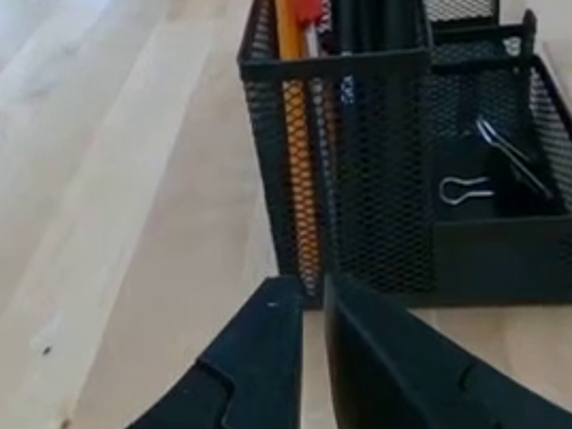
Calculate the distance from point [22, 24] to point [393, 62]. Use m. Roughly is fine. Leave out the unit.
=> 0.39
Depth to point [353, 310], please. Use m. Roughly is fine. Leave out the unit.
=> 0.09
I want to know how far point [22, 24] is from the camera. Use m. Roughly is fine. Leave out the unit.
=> 0.49
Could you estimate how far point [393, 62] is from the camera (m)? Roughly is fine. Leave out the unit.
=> 0.19
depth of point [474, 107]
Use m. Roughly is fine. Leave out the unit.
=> 0.30
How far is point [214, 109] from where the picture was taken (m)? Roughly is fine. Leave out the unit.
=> 0.36
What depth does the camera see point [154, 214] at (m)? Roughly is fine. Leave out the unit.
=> 0.30
